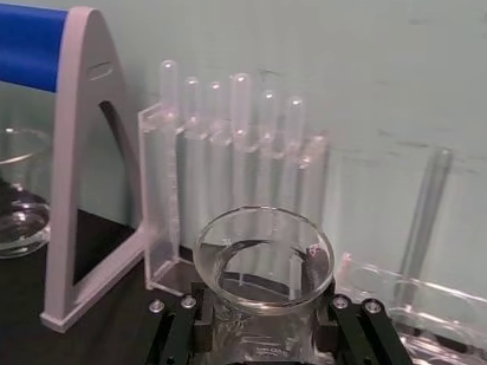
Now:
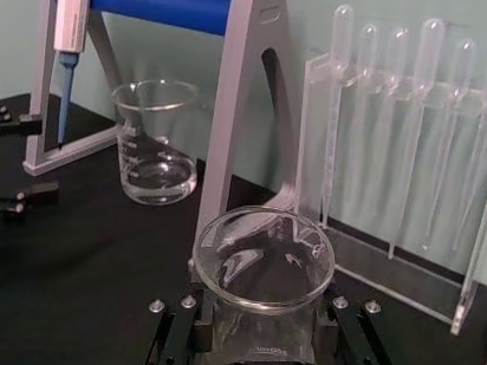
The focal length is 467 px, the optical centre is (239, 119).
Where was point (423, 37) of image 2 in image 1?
[234, 89]
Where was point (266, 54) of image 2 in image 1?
[104, 106]
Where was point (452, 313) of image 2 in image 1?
hidden
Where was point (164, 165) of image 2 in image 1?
[21, 215]
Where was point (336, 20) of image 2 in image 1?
[162, 73]
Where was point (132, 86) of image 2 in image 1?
out of view
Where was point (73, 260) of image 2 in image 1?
out of view
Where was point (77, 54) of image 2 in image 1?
out of view
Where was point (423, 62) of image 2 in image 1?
[237, 109]
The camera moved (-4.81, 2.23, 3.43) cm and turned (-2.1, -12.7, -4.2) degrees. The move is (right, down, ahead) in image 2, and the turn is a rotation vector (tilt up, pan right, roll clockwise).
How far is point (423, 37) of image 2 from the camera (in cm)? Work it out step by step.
Same point in image 1: (234, 89)
Lens distortion: small
Without the rotation = (234, 89) rotated by (2.1, 12.7, 4.2) degrees = (342, 74)
Parallax in x = 342 - 423 = -81 px
Pixels from centre = 342 - 239 = 103 px
Depth = (focal length · move right - pixels from centre · move ahead) / parallax = (467 · (-4.81) - 103 · 3.43) / (-81) = (-2246.27 - 353.29) / (-81) = -2599.56 / (-81) = 32.1 cm
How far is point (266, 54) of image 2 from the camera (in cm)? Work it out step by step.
Same point in image 1: (104, 106)
Lens distortion: small
Without the rotation = (104, 106) rotated by (2.1, 12.7, 4.2) degrees = (213, 84)
Parallax in x = 213 - 266 = -53 px
Pixels from centre = 213 - 239 = -26 px
Depth = (focal length · move right - pixels from centre · move ahead) / parallax = (467 · (-4.81) - (-26) · 3.43) / (-53) = (-2246.27 - (-89.18)) / (-53) = -2157.09 / (-53) = 40.7 cm
